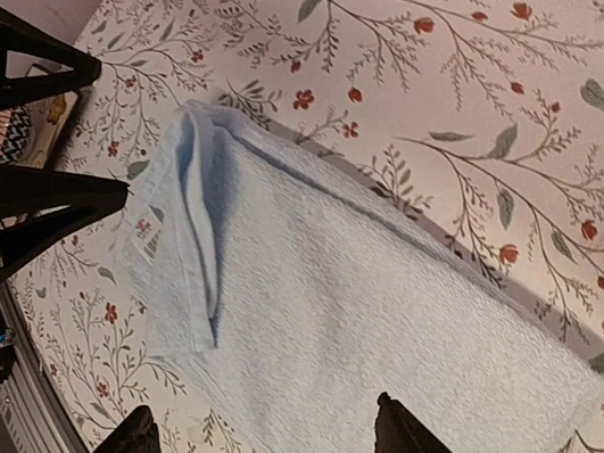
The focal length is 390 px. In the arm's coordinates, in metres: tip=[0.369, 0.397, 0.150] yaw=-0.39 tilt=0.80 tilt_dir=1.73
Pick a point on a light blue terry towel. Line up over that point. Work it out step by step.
Light blue terry towel: pixel (299, 302)
Where the gripper would land: (376, 357)
Gap right in the picture: about -0.045 m
Gap up in the picture: about 0.034 m
Picture right, in the arm's axes = (cos(yaw), sin(yaw)) = (cos(-0.39), sin(-0.39)) = (0.925, -0.380)
Picture up, in the arm's axes = (-sin(yaw), cos(yaw)) = (0.380, 0.925)
Move = gap right * picture right + gap up * picture up = -0.045 * (0.925, -0.380) + 0.034 * (0.380, 0.925) = (-0.029, 0.049) m
Goal = tip + move = (0.369, 0.397) + (-0.029, 0.049) = (0.340, 0.446) m
Distance to move = sqrt((-0.029)^2 + 0.049^2) = 0.057 m
Lined up before moving (within 0.02 m)? 0.057 >= 0.02, so no
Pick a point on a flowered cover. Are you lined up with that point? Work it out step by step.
Flowered cover: pixel (461, 79)
Where the gripper would land: (376, 357)
Gap right in the picture: about 0.071 m
Gap up in the picture: about 0.167 m
Picture right, in the arm's axes = (cos(yaw), sin(yaw)) = (cos(-0.39), sin(-0.39)) = (0.925, -0.380)
Picture up, in the arm's axes = (-sin(yaw), cos(yaw)) = (0.380, 0.925)
Move = gap right * picture right + gap up * picture up = 0.071 * (0.925, -0.380) + 0.167 * (0.380, 0.925) = (0.129, 0.127) m
Goal = tip + move = (0.369, 0.397) + (0.129, 0.127) = (0.498, 0.524) m
Distance to move = sqrt(0.129^2 + 0.127^2) = 0.181 m
Lined up (within 0.02 m)? 0.181 >= 0.02, so no
